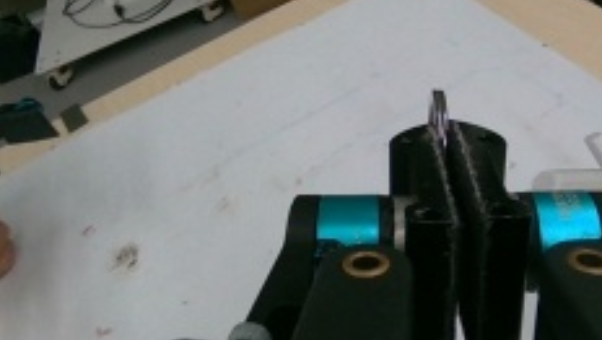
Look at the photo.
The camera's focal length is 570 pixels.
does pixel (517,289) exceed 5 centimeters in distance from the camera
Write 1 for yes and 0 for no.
1

